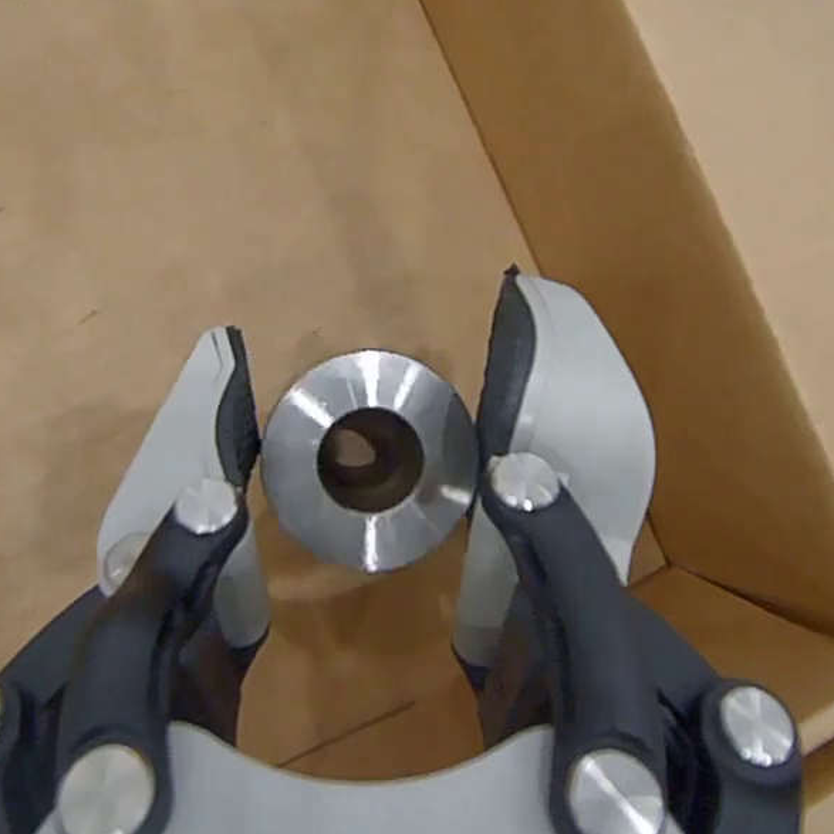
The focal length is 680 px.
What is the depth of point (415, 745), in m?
0.15
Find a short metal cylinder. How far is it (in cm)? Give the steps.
Location: (367, 461)
Opposite edges: (298, 541), (442, 378)
Apparent size = sqrt((442 - 298)^2 + (541 - 378)^2) = 217 px
True size ≈ 3.7 cm
Depth = focal length * true size / apparent size = 680 * 3.7 / 217 = 11.6 cm
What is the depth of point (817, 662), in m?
0.12
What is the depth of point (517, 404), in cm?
10.1
